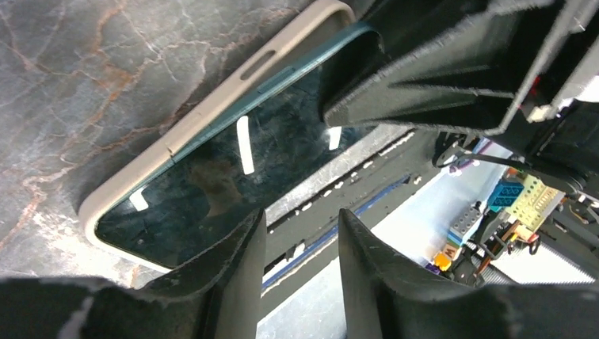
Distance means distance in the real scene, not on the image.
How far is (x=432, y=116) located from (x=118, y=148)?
0.135 meters

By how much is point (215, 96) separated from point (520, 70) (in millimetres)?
119

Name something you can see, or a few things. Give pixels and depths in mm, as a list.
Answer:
- small yellow circuit board (532, 207): 811 mm

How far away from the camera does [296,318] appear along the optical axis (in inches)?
14.74

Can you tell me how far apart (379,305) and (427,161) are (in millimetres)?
328

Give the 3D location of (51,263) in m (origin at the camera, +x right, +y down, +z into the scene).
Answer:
(-0.103, 0.039, 0.142)

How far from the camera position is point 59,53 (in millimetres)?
104

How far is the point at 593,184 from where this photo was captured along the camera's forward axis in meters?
0.313

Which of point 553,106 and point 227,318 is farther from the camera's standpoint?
point 553,106

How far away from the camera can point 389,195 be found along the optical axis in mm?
346

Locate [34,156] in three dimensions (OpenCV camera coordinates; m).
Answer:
(-0.089, -0.004, 0.115)

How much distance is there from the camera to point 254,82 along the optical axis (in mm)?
146

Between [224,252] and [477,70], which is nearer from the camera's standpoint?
[224,252]

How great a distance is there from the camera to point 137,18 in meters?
0.113

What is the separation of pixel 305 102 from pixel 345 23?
4.3 cm

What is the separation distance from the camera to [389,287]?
0.224 ft

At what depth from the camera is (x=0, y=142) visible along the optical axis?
0.107 meters

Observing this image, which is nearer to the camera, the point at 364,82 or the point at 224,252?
the point at 224,252
